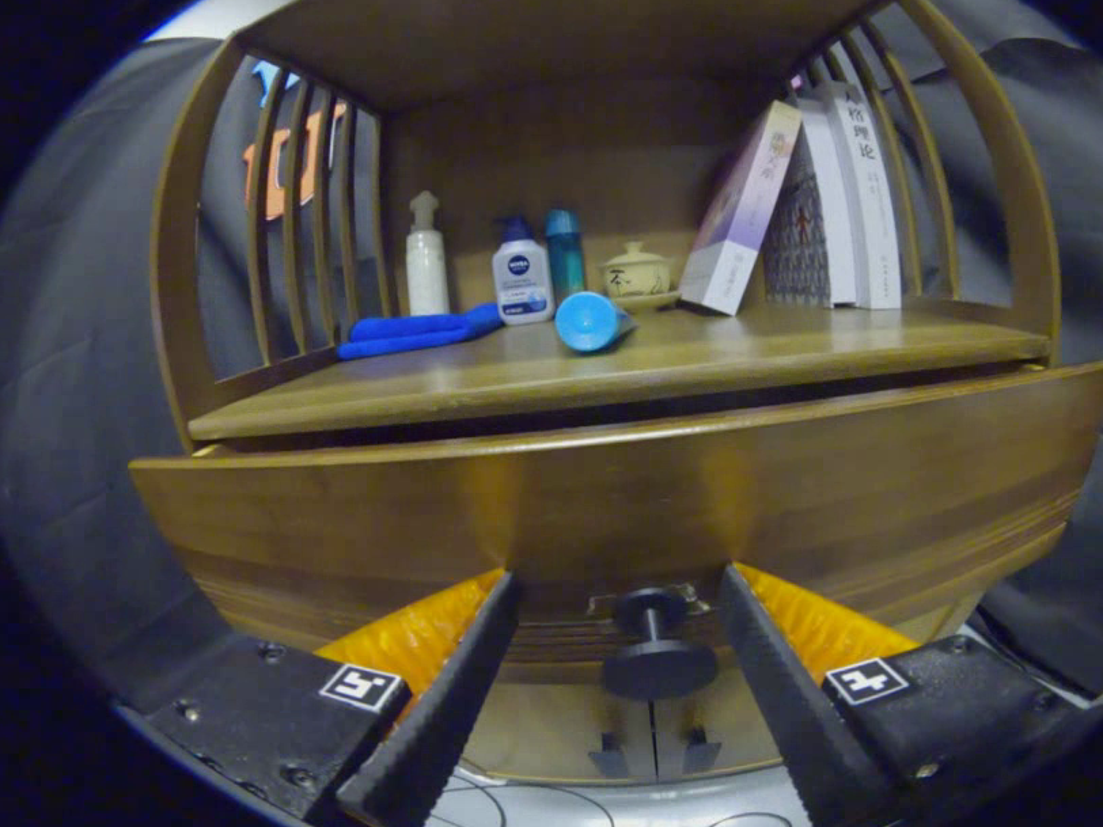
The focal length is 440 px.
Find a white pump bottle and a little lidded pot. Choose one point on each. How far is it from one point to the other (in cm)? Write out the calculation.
White pump bottle: at (428, 262), depth ≈ 42.8 cm
Little lidded pot: at (637, 273), depth ≈ 41.0 cm
Gap across the image ≈ 23.1 cm
Depth gap = 42.8 - 41.0 = 1.8 cm
Total distance = √(gap across the image² + depth gap²) = √(23.1² + 1.8²) = 23.2 cm
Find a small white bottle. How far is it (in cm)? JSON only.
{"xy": [523, 276], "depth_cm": 44.0}
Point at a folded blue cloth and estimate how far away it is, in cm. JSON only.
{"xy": [416, 332], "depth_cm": 35.6}
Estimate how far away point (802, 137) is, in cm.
30.3
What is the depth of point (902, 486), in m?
0.14
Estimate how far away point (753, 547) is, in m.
0.14
